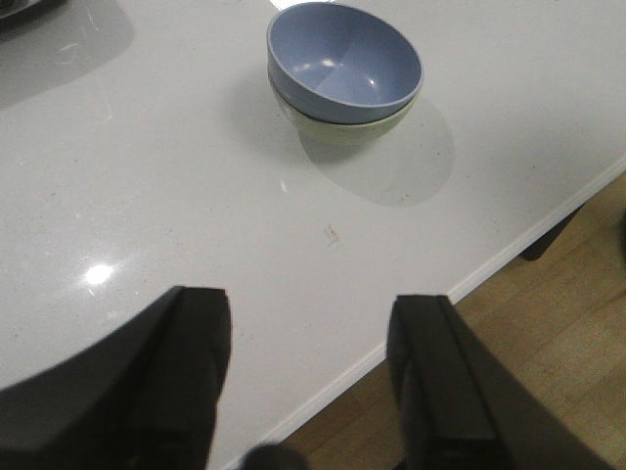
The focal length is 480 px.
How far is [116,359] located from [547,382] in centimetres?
116.4

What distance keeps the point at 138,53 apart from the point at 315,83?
0.631 feet

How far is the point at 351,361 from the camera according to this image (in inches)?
13.53

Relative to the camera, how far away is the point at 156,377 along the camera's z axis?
0.278 ft

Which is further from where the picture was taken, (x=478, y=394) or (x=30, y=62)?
(x=30, y=62)

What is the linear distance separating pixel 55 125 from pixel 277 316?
27.7 centimetres

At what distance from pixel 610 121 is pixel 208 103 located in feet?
1.264

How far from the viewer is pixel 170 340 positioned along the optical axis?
0.094 metres

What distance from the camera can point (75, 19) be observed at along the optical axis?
1.708 feet

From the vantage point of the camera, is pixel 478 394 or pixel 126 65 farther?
pixel 126 65

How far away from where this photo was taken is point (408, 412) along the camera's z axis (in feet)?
0.302

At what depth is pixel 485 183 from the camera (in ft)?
1.388

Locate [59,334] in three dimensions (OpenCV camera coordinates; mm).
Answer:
(-183, 87, 347)

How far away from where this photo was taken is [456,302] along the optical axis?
36.9 cm

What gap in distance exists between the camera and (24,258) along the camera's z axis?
377mm

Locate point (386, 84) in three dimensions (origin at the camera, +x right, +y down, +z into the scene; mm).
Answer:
(67, -118, 442)

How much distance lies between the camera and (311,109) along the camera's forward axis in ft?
1.218

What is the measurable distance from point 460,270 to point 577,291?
945 millimetres

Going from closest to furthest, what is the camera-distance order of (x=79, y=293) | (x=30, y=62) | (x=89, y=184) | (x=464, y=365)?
(x=464, y=365) → (x=79, y=293) → (x=89, y=184) → (x=30, y=62)

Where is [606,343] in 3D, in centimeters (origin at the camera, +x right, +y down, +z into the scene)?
(66.5, 29.5, 109.7)

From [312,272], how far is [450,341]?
0.283 m

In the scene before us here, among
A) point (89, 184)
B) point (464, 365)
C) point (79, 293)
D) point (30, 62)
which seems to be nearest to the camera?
point (464, 365)
